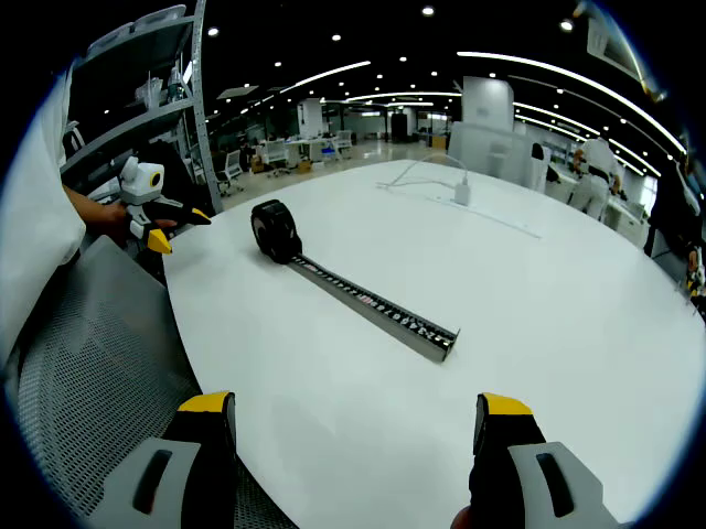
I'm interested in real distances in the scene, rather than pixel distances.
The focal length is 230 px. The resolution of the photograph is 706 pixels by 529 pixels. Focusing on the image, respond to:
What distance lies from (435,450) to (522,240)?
0.362 m

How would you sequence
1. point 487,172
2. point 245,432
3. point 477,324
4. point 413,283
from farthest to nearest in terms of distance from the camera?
point 487,172 → point 413,283 → point 477,324 → point 245,432

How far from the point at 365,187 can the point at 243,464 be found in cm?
59.1

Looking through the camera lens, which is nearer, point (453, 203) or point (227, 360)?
point (227, 360)

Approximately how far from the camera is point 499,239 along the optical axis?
13.01 inches

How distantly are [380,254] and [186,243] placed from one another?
458 mm

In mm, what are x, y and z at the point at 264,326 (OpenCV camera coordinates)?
(-94, 47, 223)

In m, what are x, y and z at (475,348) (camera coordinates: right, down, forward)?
(0.109, 0.062, 0.186)

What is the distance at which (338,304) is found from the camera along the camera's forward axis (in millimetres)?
243

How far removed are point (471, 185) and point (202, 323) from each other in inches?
26.91

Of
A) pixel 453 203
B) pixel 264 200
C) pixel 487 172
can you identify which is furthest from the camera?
pixel 487 172

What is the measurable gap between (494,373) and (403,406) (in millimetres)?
85

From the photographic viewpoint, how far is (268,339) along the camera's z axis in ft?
0.690

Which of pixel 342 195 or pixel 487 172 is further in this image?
pixel 487 172

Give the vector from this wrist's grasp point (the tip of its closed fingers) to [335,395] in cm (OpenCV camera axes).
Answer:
(-2.0, 2.7, 4.0)

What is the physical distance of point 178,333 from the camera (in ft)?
0.781

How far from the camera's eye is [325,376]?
17.9cm

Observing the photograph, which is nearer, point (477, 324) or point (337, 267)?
point (477, 324)

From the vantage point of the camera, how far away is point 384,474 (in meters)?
0.114

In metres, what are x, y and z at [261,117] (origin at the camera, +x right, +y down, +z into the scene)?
(-2.299, -3.988, 4.351)

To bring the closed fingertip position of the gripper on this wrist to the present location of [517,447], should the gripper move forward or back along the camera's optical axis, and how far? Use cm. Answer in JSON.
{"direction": "back", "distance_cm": 7.2}

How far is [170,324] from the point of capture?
0.263 metres

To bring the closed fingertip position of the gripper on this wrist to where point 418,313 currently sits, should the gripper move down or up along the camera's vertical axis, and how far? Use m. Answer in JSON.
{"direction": "up", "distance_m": 0.029}

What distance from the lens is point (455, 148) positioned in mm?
981

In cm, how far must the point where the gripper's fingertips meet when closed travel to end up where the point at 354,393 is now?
4.8

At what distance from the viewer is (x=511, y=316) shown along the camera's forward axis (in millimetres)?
209

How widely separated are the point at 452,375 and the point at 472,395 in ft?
0.081
